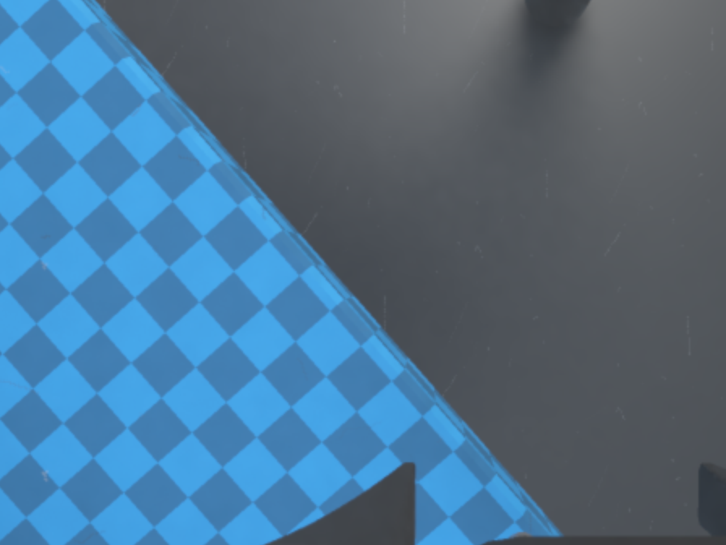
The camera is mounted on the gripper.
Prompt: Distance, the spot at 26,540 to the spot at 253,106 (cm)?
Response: ~84.4 centimeters

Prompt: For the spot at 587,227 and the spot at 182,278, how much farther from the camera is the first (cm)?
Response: ~74.3 centimeters

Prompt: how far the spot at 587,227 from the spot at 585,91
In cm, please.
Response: ~18.9 centimeters

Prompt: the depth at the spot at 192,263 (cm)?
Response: ~19.4 centimeters

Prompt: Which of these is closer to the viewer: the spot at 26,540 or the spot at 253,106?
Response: the spot at 26,540

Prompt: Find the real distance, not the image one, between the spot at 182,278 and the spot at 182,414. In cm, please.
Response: ~3.8 centimeters

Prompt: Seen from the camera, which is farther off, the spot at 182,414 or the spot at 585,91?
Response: the spot at 585,91

